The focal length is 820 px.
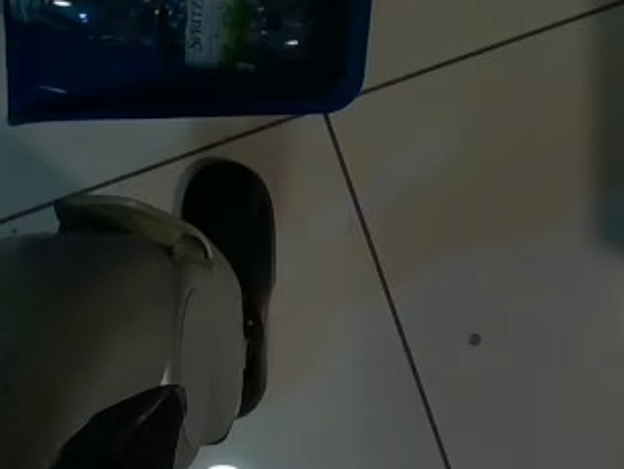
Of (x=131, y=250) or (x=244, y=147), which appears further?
(x=244, y=147)

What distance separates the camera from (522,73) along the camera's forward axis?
0.595m

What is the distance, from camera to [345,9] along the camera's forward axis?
49.9 cm

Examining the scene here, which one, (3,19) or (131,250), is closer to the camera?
(131,250)

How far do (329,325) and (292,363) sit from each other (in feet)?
0.135

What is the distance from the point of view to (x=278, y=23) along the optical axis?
53.7cm

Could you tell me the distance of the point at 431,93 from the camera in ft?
1.934

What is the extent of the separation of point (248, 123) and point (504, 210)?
199 mm

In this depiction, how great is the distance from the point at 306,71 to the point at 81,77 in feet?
0.499

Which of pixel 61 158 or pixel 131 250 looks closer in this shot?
pixel 131 250

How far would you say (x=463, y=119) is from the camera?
0.593 metres

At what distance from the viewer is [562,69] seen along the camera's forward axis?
1.957ft

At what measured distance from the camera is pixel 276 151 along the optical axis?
594mm

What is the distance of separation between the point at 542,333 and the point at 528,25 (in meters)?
0.231

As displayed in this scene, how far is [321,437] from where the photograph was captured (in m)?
0.629

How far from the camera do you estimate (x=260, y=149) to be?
59.4cm

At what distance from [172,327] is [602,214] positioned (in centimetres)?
45.6

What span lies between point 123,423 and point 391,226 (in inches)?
20.26

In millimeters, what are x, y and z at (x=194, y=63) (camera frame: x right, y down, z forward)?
(-77, -112, 546)

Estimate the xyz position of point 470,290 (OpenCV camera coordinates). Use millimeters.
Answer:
(121, 44, 617)

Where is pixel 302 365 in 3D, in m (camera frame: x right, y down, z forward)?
(-0.006, 0.100, 0.617)
